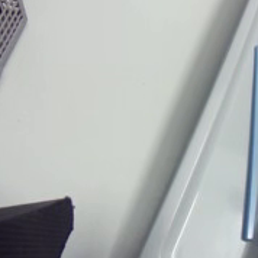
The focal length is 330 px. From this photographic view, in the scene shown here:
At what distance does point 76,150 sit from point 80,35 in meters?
0.109

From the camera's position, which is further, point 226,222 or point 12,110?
point 12,110

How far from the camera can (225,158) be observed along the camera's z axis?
0.247 m

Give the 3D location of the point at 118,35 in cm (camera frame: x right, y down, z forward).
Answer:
(-1.1, -8.5, 29.3)

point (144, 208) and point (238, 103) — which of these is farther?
point (238, 103)

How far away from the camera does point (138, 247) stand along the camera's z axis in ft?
0.731

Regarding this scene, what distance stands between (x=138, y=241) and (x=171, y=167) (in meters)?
0.061

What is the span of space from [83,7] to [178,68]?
114 millimetres

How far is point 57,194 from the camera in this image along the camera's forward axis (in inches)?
9.31

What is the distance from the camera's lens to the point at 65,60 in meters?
0.281

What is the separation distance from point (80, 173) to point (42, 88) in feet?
0.262

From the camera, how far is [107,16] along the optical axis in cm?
30.1

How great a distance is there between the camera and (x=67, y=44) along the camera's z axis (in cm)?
28.8

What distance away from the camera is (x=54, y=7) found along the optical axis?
1.001ft

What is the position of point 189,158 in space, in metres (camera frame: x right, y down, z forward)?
(0.038, 0.019, 0.205)

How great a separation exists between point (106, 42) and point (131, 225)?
6.26 inches

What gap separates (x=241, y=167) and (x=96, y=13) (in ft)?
0.635

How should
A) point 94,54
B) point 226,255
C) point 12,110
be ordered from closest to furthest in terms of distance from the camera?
point 226,255 → point 12,110 → point 94,54

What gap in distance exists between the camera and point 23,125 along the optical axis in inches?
10.11

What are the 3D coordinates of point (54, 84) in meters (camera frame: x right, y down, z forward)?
(-0.063, -0.037, 0.272)

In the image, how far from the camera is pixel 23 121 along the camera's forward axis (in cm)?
25.8

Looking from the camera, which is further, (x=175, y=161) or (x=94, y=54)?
(x=94, y=54)

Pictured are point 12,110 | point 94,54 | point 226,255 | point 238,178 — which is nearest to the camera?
point 226,255
